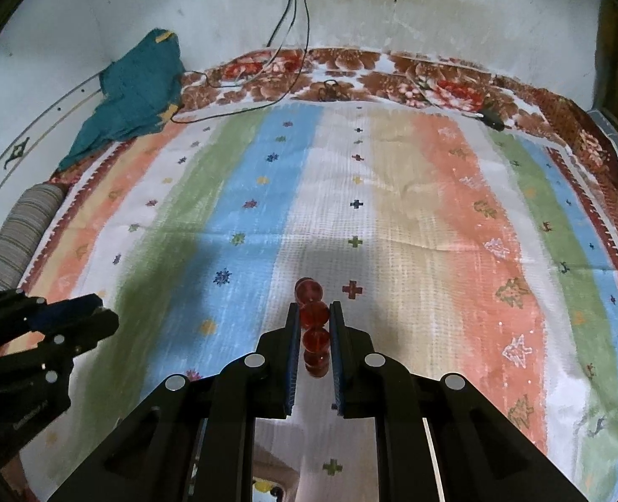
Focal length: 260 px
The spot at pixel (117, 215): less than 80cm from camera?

Yes

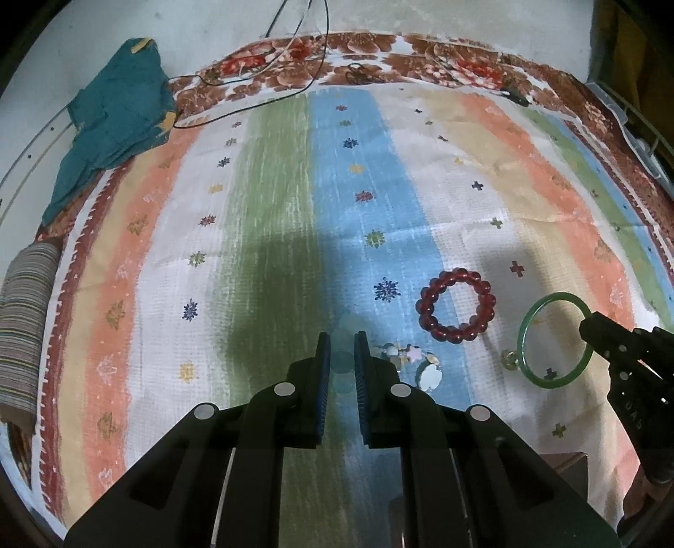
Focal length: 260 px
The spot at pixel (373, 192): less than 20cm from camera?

No

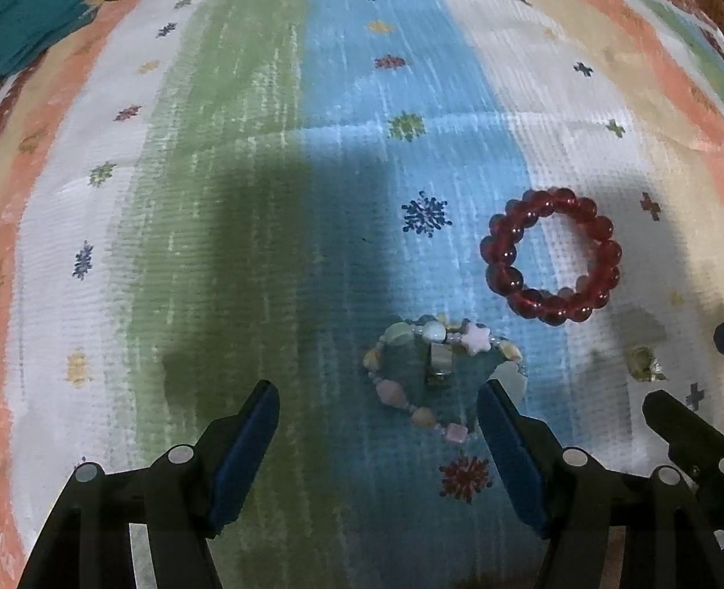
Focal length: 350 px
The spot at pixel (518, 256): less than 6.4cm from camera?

No

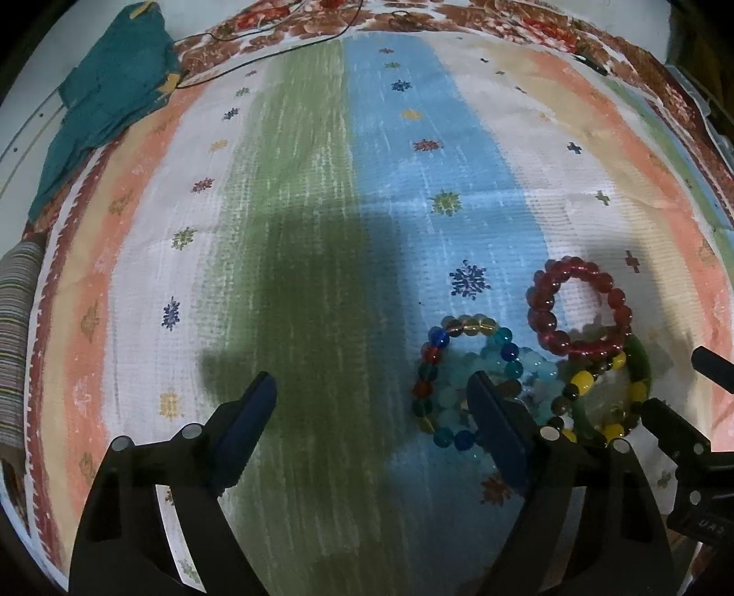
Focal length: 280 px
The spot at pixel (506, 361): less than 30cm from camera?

Yes

